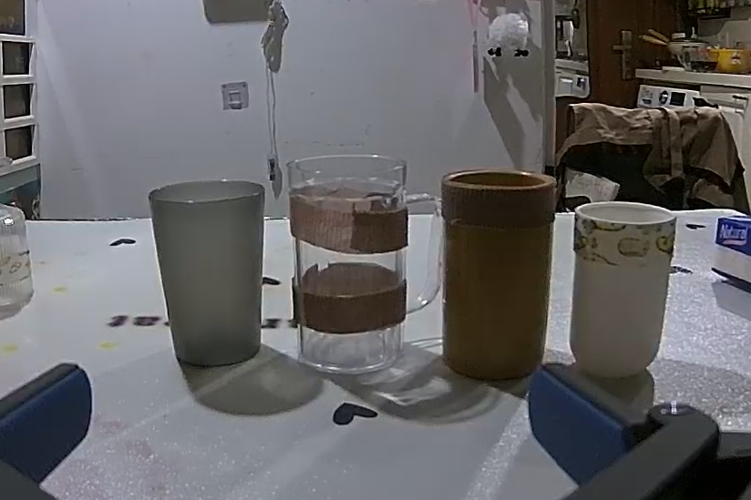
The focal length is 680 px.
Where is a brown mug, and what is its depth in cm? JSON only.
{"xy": [495, 212], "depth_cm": 37.7}
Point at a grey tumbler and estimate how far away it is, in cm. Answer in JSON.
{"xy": [207, 224], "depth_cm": 40.5}
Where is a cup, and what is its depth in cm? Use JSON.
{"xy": [622, 241], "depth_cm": 35.2}
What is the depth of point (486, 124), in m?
1.371
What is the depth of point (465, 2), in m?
1.325
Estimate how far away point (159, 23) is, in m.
1.379
